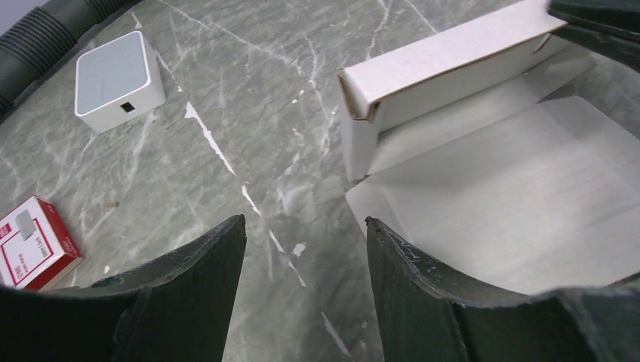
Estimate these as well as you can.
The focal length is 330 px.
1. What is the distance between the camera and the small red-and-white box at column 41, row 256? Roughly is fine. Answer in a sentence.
The distance between the lens and the small red-and-white box at column 41, row 256 is 0.20 m.
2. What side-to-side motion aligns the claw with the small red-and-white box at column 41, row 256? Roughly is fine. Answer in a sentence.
The TCP must translate sideways to align with the small red-and-white box at column 41, row 256, by 0.17 m to the left.
